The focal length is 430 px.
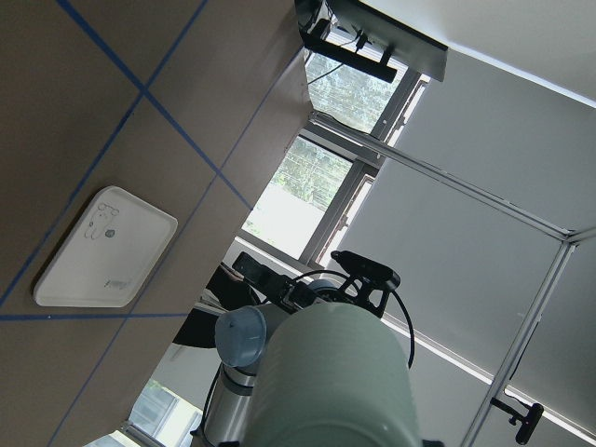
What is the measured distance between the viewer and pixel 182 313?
1324 mm

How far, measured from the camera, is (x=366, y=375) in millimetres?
148

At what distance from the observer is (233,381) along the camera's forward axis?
67.4cm

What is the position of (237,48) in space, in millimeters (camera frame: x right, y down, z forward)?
(-117, -339, 829)

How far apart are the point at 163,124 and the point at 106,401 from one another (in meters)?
0.800

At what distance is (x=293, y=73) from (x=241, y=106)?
0.814 ft

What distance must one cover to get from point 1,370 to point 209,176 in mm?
541

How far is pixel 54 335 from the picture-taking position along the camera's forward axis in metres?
0.773

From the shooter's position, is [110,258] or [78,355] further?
[78,355]

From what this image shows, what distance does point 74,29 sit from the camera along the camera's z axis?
0.497 m

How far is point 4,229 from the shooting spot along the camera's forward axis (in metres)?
0.553

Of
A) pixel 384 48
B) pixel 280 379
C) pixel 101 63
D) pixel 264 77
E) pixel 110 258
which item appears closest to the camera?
pixel 280 379

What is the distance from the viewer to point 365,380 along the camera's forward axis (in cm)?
14.6

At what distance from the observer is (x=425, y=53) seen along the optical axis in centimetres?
105.6

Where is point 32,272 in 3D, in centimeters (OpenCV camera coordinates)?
(-39.5, 7.0, 64.0)

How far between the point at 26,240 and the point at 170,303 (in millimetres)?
621

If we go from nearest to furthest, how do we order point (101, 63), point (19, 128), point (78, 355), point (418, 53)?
point (19, 128) → point (101, 63) → point (78, 355) → point (418, 53)

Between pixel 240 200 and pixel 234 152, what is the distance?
237 millimetres

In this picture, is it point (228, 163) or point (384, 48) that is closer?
point (228, 163)

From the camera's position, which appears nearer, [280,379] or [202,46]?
[280,379]

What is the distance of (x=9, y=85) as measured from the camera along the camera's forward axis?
1.511 feet

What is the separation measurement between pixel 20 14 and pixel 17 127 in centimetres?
12.5

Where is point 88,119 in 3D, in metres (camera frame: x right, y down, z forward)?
(-0.284, -0.144, 0.587)
